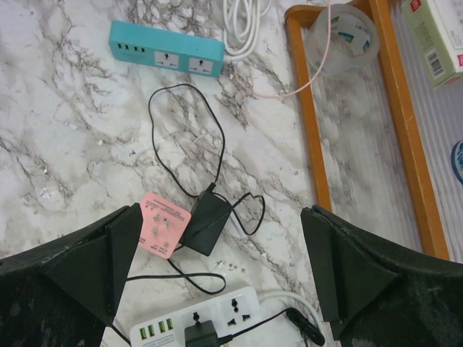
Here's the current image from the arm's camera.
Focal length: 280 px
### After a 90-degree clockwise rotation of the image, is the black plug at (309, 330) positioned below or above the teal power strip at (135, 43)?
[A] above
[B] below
[B]

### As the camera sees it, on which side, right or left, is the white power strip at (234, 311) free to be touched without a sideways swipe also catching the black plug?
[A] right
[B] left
[B]

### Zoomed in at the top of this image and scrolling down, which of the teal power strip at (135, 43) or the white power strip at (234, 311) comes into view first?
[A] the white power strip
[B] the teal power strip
[B]

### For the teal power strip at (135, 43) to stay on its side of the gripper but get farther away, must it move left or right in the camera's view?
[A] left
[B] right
[A]

